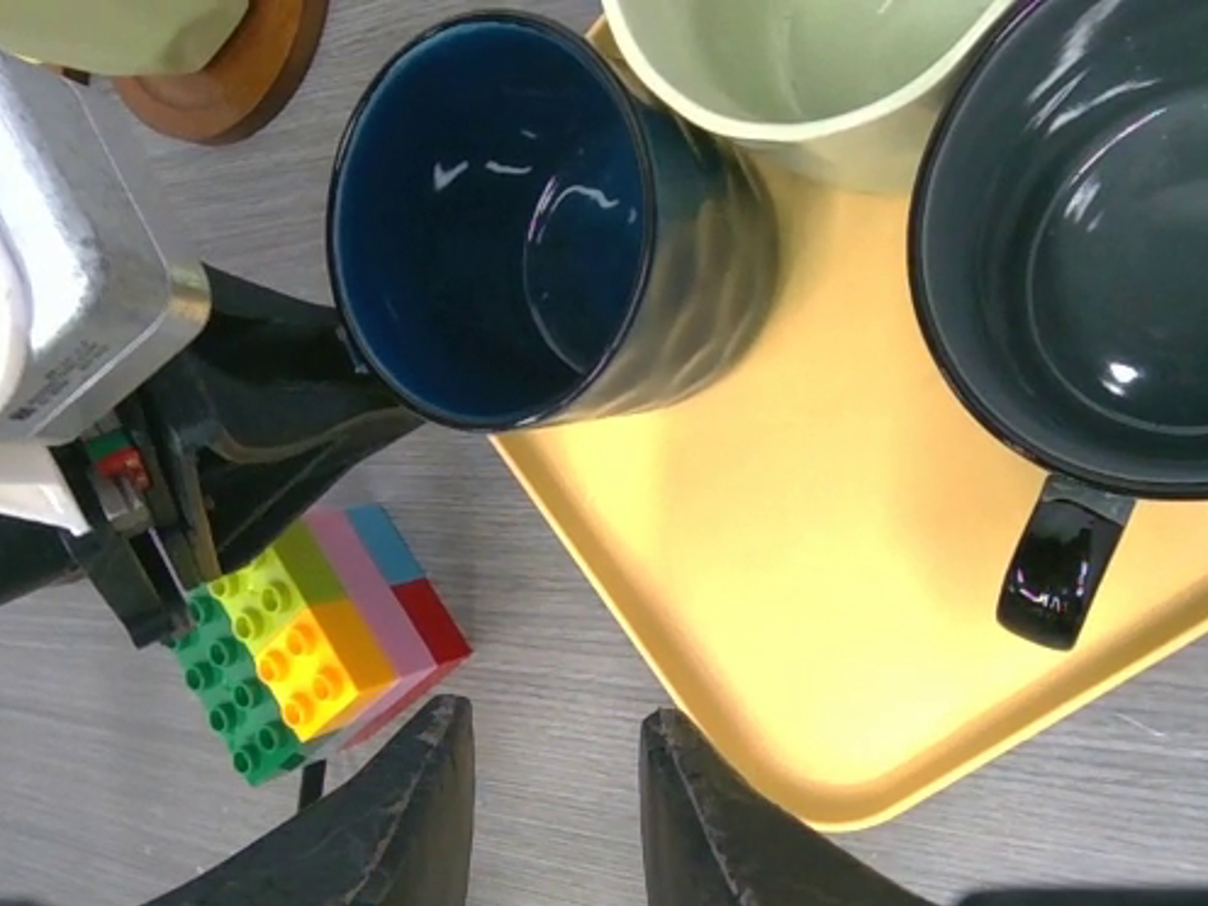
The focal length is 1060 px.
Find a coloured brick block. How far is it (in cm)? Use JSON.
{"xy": [325, 668], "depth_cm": 31.9}
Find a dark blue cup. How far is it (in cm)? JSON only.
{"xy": [554, 237], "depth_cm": 29.8}
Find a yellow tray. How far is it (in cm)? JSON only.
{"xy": [783, 517], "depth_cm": 29.6}
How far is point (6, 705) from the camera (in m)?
0.513
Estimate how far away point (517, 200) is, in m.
0.293
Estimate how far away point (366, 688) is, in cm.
31.7
